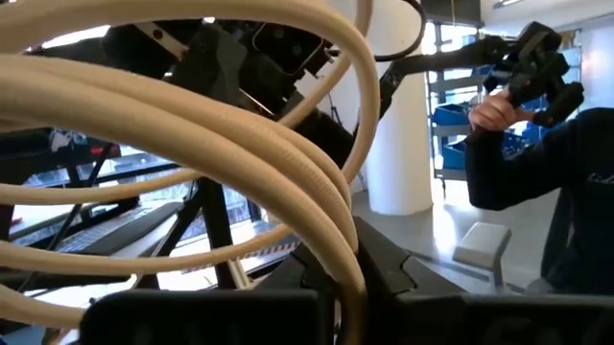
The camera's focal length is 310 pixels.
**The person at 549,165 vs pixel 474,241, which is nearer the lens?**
person at 549,165

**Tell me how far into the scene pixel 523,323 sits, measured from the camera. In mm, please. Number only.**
35

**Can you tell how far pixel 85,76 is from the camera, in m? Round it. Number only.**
0.06

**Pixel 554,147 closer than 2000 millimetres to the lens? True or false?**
true

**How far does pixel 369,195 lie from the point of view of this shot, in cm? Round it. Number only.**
358

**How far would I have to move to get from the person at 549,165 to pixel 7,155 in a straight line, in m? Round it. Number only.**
0.90

